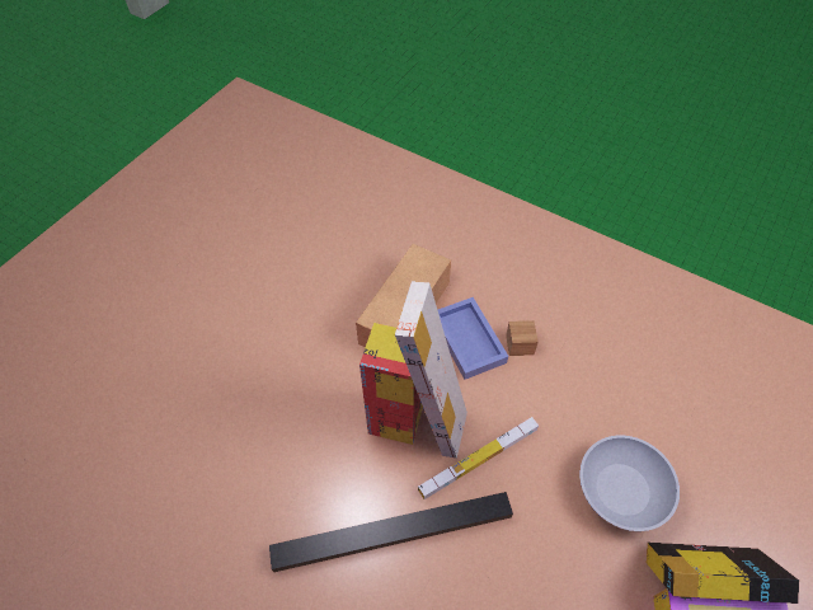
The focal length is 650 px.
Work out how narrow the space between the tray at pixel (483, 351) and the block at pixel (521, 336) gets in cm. around 0.8 cm
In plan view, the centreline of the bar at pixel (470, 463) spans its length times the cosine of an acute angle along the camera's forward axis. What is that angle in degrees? around 59 degrees
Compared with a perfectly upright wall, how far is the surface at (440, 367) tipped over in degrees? around 12 degrees
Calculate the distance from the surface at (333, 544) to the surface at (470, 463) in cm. around 17.6 cm
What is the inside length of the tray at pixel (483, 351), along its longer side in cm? around 8.6 cm
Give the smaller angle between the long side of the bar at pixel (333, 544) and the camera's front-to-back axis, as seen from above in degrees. around 78 degrees
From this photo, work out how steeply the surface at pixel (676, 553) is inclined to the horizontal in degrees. around 54 degrees
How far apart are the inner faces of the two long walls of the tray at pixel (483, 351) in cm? around 4.7 cm
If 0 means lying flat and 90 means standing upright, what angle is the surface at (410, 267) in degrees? around 0 degrees
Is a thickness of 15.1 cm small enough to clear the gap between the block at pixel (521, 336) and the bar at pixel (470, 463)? nope
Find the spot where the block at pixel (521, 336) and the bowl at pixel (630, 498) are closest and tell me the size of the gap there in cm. around 14.1 cm
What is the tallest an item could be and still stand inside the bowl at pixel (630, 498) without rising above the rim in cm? around 2.6 cm
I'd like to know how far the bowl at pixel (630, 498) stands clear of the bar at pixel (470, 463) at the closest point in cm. around 6.3 cm
